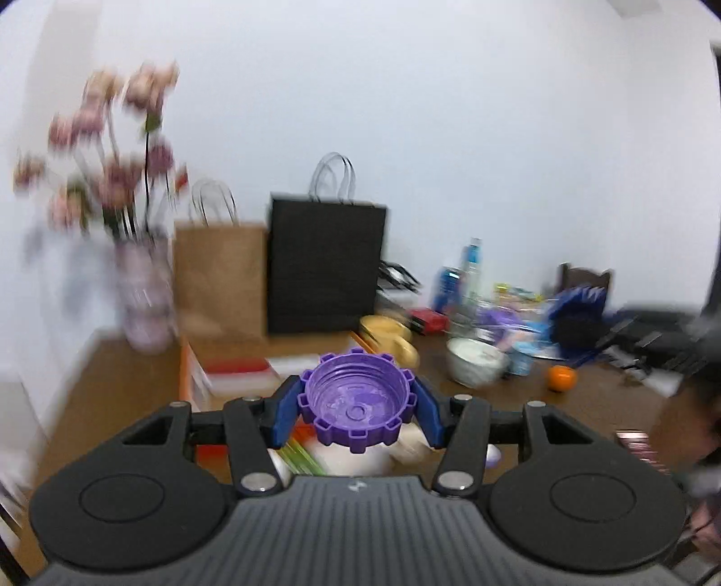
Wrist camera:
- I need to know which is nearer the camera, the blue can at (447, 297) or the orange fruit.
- The orange fruit.
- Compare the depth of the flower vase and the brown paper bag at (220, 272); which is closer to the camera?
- The flower vase.
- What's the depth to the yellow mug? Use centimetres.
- About 68.8 cm.
